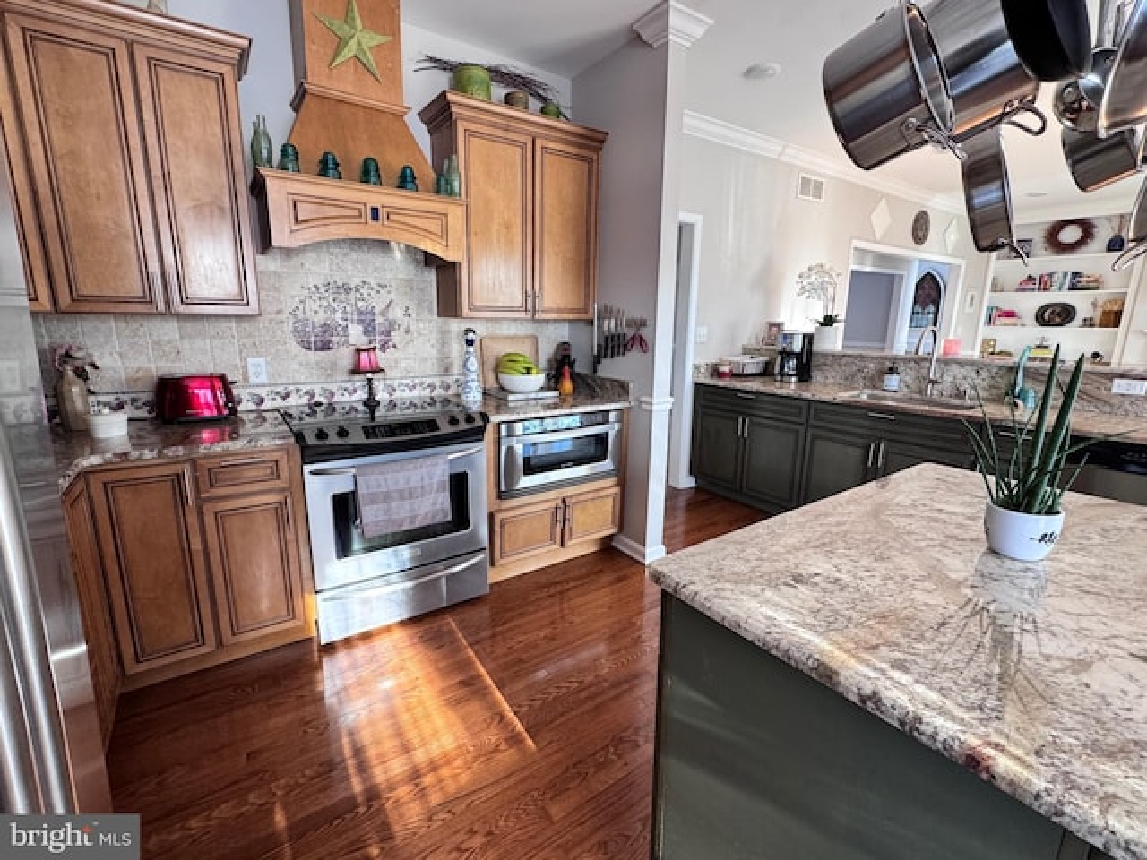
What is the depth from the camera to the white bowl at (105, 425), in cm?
188.6
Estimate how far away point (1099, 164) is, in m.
1.233
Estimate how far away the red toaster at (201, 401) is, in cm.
220.9
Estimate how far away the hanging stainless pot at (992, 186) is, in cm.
125.0
